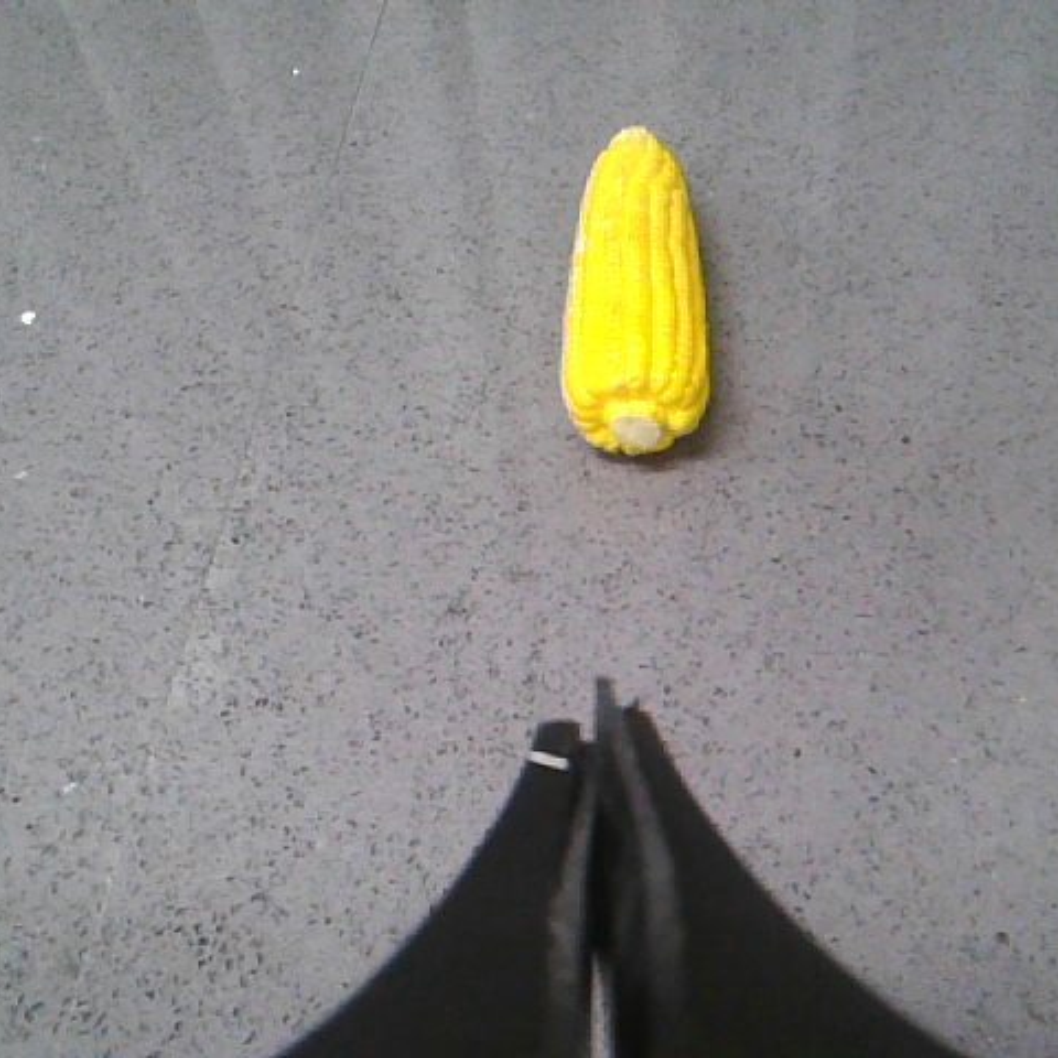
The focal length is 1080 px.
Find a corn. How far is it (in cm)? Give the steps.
Location: (633, 320)
Opposite edges: (569, 290), (702, 290)
Apparent size = 702 - 569 = 133 px
Physical size ≈ 4.7 cm
Distance = focal length * physical size / apparent size = 1080 * 4.7 / 133 = 38.2 cm
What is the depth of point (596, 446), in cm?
38.7
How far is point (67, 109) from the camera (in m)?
0.559
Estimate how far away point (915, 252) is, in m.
0.452
